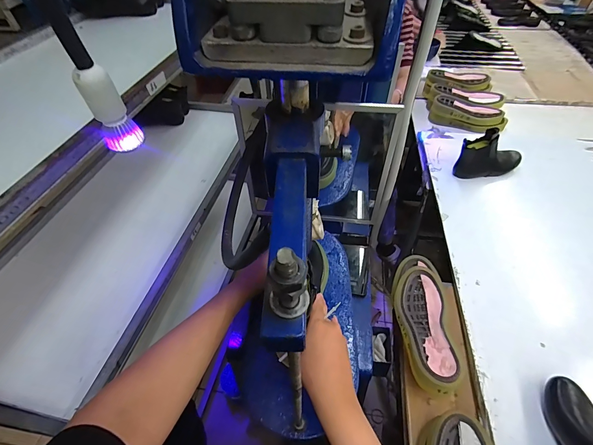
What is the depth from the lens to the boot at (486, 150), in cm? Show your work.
Edge pixels: (457, 159), (521, 159)
True span across the view ≈ 20.5 cm
Apparent span = 521 − 457 = 64 px
Focal length ≈ 310 px
Distance = focal length × true span ÷ apparent span = 310 × 20.5 ÷ 64 = 99.3 cm
